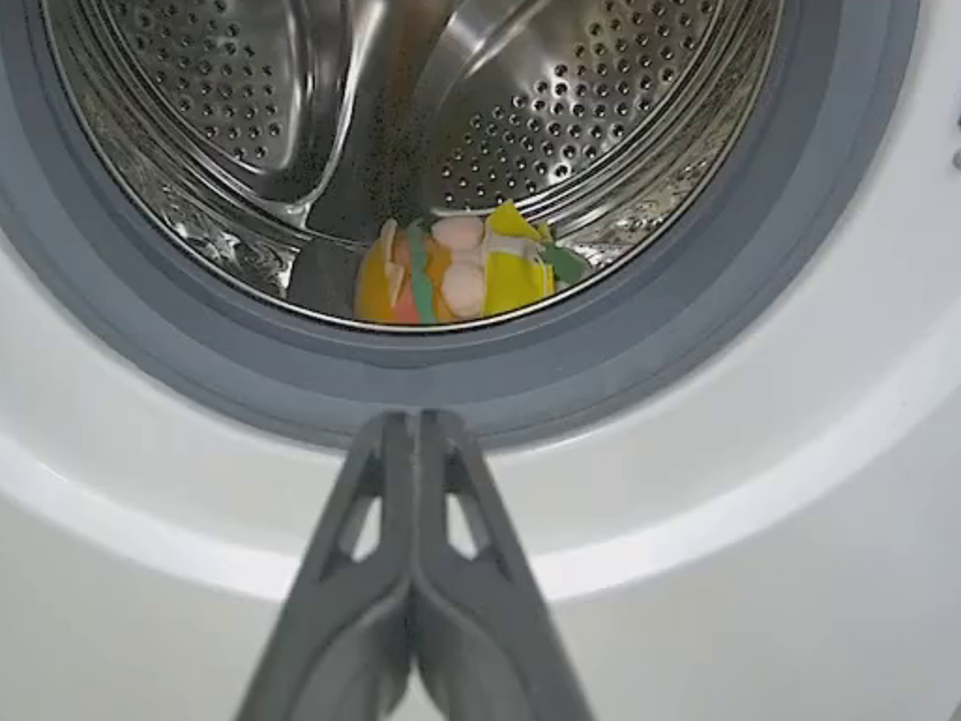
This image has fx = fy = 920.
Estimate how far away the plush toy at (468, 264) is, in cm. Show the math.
Real size: about 14.1 cm
Edge pixels: (358, 281), (567, 250)
Size in pixels = sqrt((567 - 358)^2 + (281 - 250)^2) = 211 px
Depth = focal length * real size / size in pixels = 920 * 14.1 / 211 = 61.5 cm
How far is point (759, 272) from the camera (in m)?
0.36
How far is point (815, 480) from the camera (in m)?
0.40
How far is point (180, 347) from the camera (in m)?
0.38
